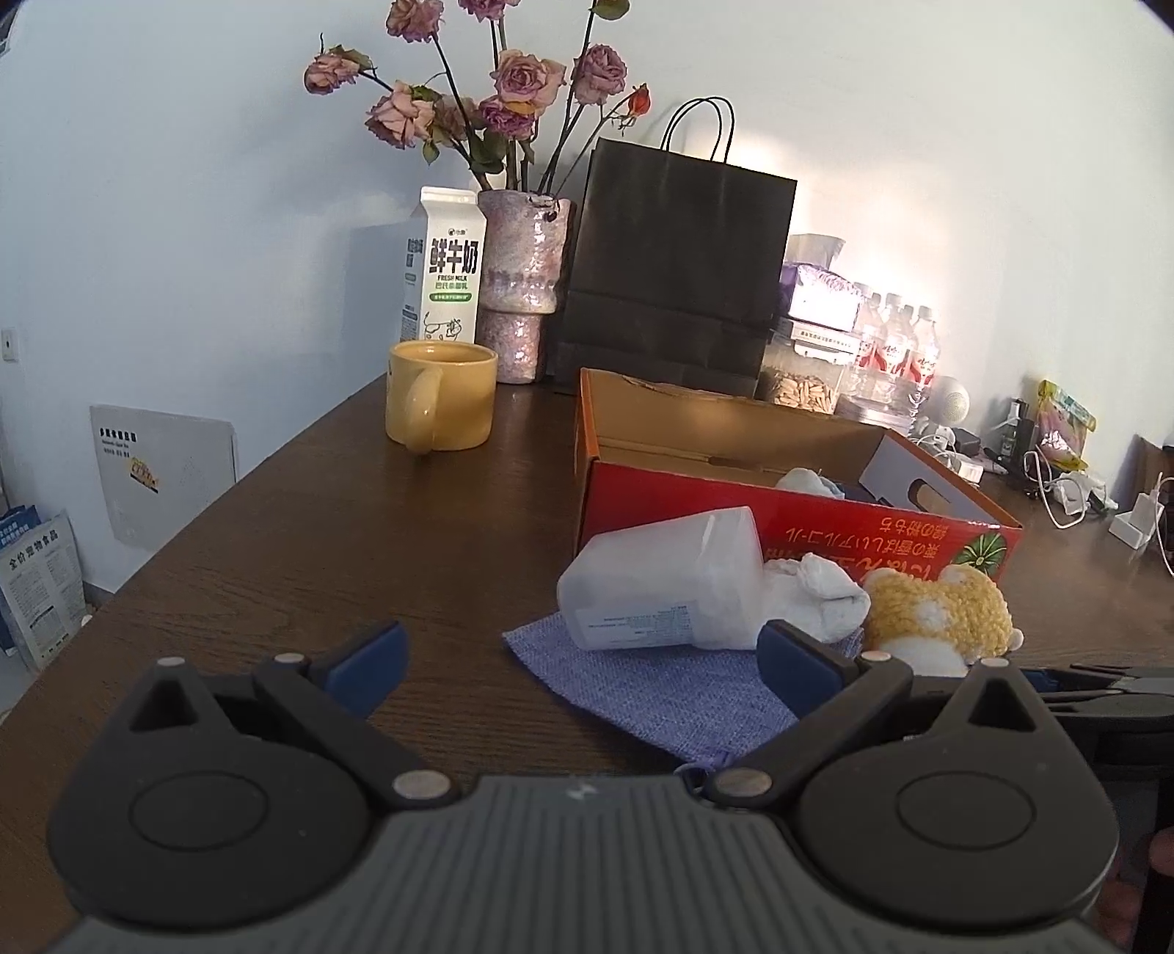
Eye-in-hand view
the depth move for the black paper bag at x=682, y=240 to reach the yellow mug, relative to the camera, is closer
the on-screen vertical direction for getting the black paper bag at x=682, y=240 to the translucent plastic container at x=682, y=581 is down
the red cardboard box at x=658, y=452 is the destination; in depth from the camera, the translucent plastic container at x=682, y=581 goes farther
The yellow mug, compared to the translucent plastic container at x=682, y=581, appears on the left side in the image.
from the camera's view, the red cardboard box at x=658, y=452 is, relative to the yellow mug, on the right.
